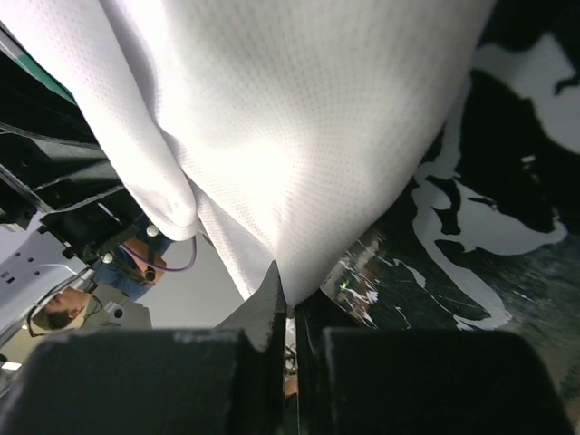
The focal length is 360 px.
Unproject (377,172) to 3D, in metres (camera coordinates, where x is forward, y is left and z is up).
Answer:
(0.062, -0.015, 0.008)

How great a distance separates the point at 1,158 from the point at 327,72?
0.745ft

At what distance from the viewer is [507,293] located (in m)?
0.071

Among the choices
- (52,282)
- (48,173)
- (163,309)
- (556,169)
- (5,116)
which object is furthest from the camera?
(163,309)

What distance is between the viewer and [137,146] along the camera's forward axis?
121 mm

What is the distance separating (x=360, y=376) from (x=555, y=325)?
0.189 feet

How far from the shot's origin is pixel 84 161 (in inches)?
8.95

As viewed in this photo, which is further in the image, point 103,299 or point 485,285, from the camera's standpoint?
point 103,299

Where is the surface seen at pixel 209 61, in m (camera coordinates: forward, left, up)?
(0.070, 0.017, 0.032)

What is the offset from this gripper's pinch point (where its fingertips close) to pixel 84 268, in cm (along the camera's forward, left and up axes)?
(33.3, 28.5, -4.5)

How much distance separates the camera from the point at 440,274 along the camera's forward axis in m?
0.086

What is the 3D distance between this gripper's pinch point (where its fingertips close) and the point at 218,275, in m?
2.368

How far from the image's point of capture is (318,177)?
0.243 ft

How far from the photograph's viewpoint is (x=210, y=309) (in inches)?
92.93

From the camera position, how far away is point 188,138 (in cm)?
10.9

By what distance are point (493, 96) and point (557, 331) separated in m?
0.055

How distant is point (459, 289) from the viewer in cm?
8.6

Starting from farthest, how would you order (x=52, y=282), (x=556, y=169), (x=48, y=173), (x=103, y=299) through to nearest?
(x=103, y=299), (x=52, y=282), (x=48, y=173), (x=556, y=169)

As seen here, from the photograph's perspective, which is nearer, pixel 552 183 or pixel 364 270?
pixel 552 183

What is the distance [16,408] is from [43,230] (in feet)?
1.702

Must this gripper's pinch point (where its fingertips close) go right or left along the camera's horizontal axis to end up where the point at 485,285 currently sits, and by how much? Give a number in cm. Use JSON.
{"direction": "right", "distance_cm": 4.2}

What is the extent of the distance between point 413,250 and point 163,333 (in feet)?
0.219

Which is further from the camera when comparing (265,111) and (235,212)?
(235,212)

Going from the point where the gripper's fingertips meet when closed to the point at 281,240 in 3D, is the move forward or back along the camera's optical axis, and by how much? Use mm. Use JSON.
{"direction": "back", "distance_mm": 47}

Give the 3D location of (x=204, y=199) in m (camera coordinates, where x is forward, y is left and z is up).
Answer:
(0.151, 0.038, 0.009)

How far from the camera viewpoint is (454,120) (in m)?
0.044

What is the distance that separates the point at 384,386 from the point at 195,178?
0.114 metres
